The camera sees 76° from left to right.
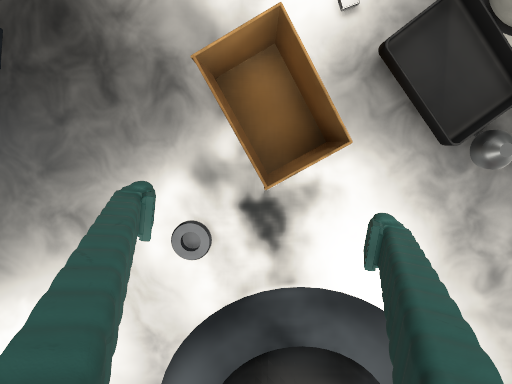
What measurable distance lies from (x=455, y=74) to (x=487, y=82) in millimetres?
43

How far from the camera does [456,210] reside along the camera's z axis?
1.483ft

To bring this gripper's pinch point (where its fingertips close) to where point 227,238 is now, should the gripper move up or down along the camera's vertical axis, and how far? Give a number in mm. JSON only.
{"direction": "down", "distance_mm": 38}

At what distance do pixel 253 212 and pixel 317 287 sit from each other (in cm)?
14.4

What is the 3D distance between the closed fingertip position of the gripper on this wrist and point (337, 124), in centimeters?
12.8

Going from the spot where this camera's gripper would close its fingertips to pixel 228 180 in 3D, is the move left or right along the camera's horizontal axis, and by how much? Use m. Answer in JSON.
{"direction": "left", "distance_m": 0.042}

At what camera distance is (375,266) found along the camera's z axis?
0.857ft

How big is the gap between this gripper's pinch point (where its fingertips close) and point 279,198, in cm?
15.5

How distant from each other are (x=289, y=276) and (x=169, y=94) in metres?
0.302

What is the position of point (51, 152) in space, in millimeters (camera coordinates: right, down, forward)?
(-281, -54, 449)

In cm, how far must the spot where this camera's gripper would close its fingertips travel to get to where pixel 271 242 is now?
16.8

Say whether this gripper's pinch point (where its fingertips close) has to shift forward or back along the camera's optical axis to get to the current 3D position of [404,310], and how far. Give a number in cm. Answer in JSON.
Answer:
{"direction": "back", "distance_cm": 17.0}

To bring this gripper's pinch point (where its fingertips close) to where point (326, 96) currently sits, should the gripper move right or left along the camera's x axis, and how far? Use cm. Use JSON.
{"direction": "right", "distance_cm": 6.5}

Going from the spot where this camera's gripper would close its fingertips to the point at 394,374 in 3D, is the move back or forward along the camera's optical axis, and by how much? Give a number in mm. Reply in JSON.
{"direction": "back", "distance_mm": 179}

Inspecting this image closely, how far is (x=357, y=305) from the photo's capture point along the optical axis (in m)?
0.469

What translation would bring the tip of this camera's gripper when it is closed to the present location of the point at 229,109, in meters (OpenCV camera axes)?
(-0.035, -0.123, 0.076)

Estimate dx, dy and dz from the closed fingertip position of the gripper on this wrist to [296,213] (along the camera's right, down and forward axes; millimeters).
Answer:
(52, 3, 154)

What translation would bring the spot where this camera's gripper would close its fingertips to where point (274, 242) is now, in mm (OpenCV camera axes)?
(22, 44, 161)

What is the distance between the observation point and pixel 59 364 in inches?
2.88

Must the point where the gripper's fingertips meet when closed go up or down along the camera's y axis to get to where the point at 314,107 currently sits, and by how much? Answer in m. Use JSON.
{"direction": "up", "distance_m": 0.130}
